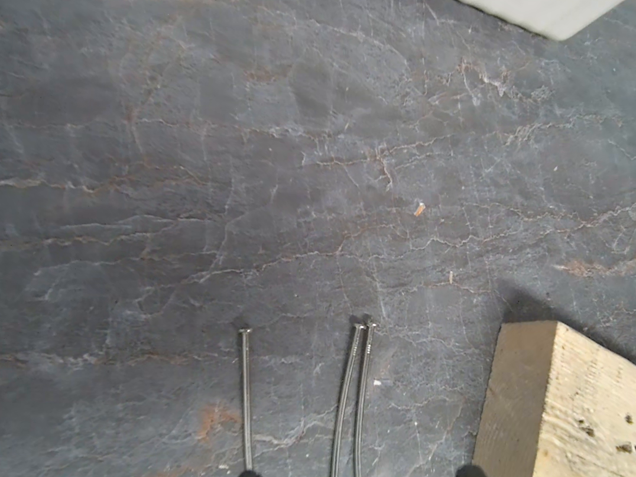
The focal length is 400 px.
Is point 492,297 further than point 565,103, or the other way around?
point 565,103

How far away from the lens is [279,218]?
18.8 centimetres

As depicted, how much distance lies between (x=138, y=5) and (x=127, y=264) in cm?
10.6

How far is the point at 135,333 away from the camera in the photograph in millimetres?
159

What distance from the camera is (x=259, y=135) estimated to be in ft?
0.636

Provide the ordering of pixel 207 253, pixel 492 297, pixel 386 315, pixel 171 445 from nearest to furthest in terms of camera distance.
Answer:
pixel 171 445
pixel 207 253
pixel 386 315
pixel 492 297

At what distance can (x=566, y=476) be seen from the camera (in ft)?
0.542

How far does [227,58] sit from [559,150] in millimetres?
223

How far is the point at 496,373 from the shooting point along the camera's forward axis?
205 mm

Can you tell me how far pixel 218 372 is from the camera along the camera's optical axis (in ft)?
0.541

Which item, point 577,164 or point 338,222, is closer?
point 338,222

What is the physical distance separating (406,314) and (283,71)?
12.9 cm

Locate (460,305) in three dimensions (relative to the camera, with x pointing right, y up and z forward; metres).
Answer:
(0.080, -0.035, 0.213)

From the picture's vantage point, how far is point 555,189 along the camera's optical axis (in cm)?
25.9

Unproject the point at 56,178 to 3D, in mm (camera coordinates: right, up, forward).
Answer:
(-97, 20, 162)

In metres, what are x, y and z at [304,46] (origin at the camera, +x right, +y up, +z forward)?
(-0.006, 0.091, 0.212)

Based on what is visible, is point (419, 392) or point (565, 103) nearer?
point (419, 392)

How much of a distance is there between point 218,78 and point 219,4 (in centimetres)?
3.6

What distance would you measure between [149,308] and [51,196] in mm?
52

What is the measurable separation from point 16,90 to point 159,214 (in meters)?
0.064

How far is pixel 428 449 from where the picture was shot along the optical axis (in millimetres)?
188

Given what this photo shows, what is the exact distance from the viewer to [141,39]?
0.606 ft

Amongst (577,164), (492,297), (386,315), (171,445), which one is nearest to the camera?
(171,445)
